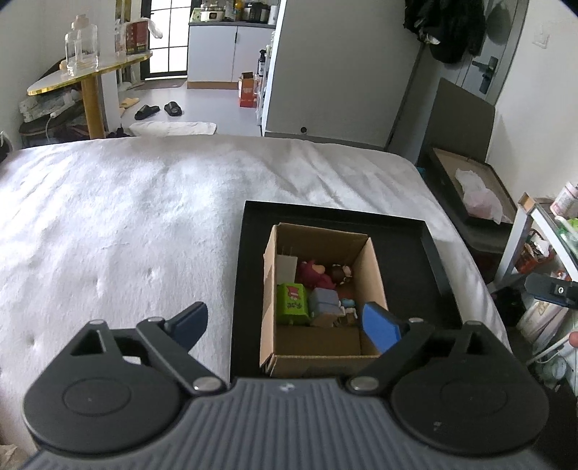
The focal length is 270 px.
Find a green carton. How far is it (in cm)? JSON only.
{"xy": [293, 304], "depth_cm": 33.1}
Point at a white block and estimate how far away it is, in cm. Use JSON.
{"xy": [287, 268], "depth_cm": 38.3}
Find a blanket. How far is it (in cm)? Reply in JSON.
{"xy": [126, 217], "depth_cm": 45.6}
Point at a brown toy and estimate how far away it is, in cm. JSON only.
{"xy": [341, 273], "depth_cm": 39.7}
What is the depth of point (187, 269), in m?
0.395
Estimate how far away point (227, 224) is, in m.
0.468
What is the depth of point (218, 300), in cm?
36.8
